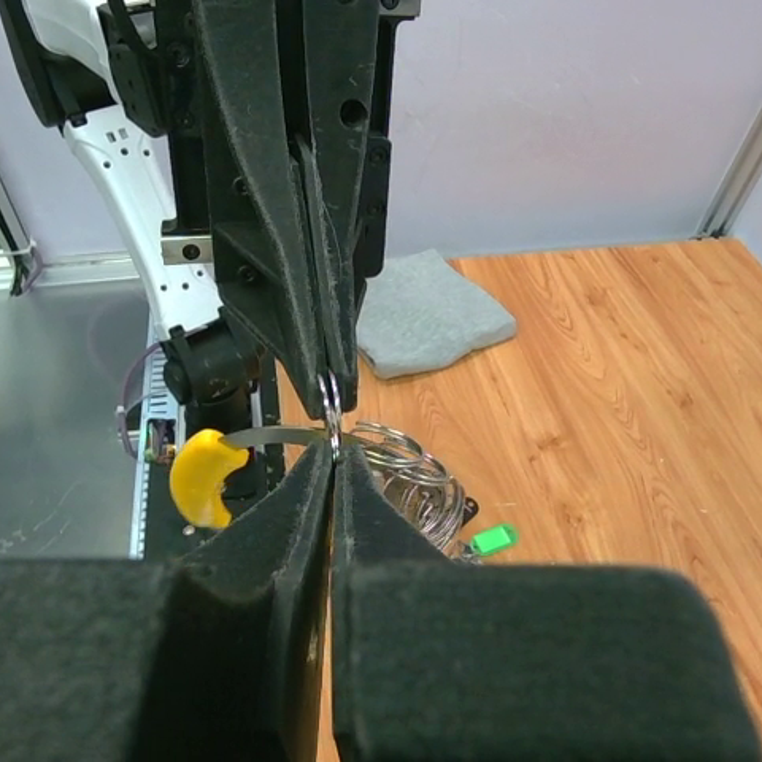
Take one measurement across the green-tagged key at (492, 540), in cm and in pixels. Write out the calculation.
Physical size ≈ 4.6 cm
Edges: (472, 548), (516, 532)
Apparent size = √((516 − 472)² + (548 − 532)²) = 47 px
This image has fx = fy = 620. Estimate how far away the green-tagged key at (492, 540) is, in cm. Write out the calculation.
Depth = focal length × physical size / apparent size = 620 × 4.6 / 47 = 60.7 cm
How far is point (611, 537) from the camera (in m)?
0.593
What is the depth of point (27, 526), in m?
0.579
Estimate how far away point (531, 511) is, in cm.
60.9
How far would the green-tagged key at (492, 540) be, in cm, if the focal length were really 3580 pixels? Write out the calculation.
Depth = focal length × physical size / apparent size = 3580 × 4.6 / 47 = 350.4 cm
